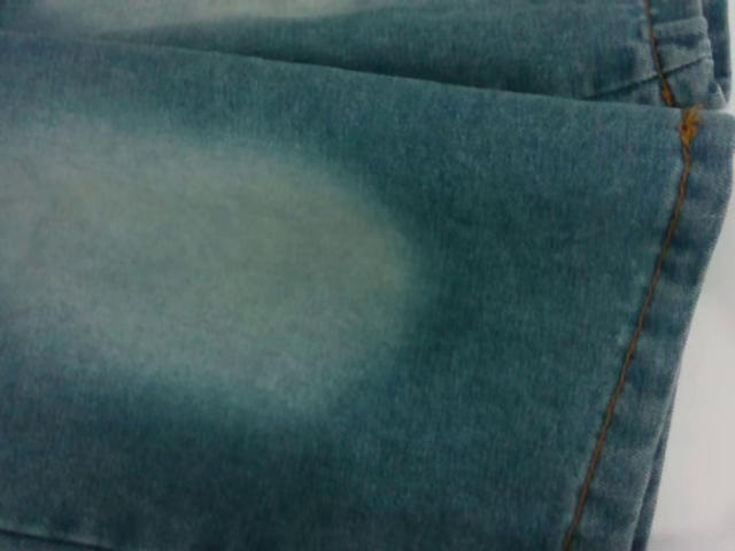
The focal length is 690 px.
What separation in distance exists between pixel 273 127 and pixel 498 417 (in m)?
0.115

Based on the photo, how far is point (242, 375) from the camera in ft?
0.733

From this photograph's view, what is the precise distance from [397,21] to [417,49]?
0.014 m

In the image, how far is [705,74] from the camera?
0.213 m

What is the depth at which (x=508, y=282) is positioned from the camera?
8.49 inches

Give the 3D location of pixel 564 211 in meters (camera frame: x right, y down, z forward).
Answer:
(0.057, -0.020, 0.211)

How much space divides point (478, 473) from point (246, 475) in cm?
7.1

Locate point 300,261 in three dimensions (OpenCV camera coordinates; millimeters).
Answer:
(-25, -5, 230)

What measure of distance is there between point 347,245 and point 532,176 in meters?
0.063

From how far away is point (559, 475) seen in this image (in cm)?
19.7

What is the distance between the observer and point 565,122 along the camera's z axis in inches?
8.45

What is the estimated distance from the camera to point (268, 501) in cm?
21.1

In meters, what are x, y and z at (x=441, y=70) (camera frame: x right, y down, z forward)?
(0.022, -0.069, 0.231)

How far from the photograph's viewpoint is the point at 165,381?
22.8 cm

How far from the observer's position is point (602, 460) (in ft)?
0.647

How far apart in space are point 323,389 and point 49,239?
114 mm

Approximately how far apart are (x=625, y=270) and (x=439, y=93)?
8.0 centimetres

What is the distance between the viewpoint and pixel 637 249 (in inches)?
8.16
